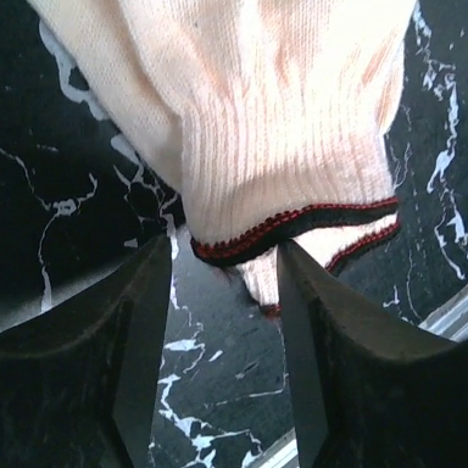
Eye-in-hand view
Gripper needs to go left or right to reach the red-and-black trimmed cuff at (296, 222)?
Right.
